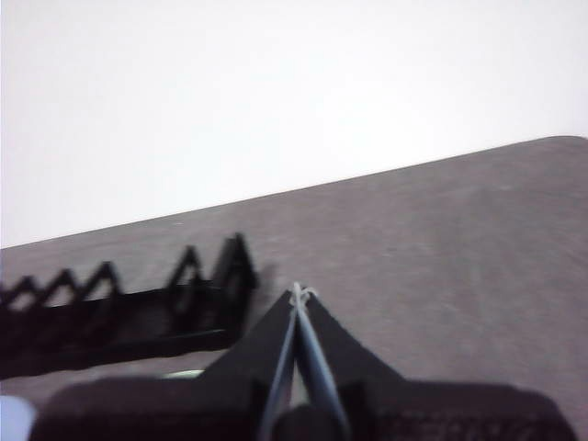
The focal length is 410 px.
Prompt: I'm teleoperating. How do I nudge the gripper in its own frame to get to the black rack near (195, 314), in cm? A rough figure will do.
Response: 13cm to the left, 21cm down, 30cm forward

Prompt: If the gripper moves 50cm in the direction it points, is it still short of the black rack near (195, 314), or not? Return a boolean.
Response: false

